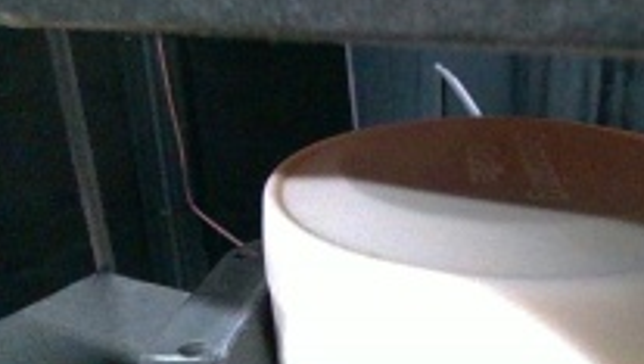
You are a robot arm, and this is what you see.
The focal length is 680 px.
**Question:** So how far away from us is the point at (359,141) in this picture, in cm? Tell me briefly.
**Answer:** Looks like 9.6 cm.

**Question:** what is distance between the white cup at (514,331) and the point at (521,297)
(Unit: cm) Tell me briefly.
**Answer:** 0.3 cm or so.

